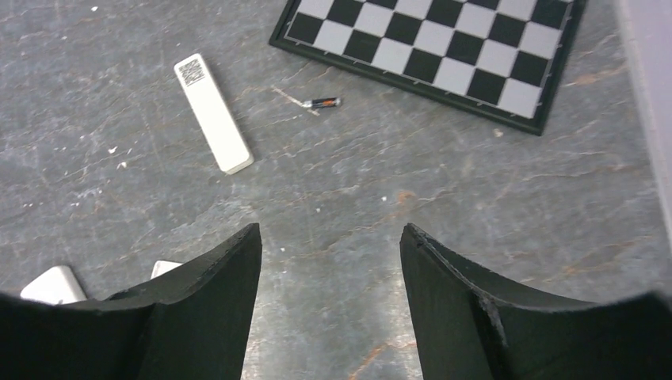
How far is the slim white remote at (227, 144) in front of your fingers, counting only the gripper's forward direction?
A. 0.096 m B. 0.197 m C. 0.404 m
B
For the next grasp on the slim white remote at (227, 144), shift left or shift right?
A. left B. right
A
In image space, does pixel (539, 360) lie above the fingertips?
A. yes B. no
B
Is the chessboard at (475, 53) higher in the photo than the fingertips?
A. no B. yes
B
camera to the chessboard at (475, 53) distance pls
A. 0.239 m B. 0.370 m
B
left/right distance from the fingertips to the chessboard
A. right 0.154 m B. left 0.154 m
A
